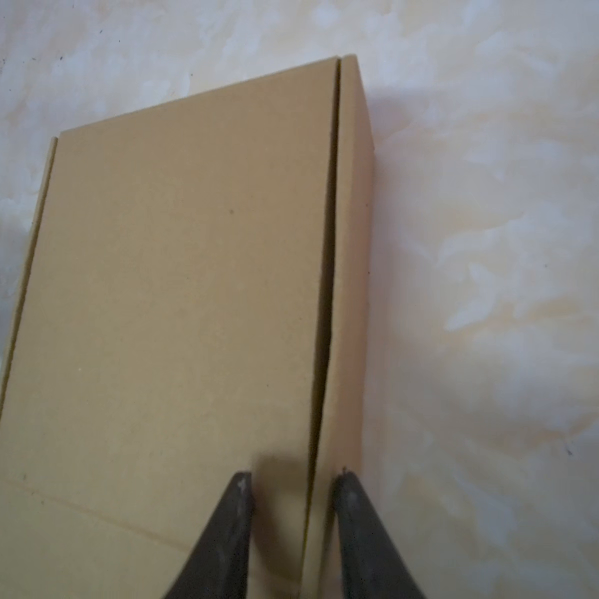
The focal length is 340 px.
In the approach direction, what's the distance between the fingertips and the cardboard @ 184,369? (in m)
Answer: 0.030 m
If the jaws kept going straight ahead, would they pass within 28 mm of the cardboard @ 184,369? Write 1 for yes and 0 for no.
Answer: 0
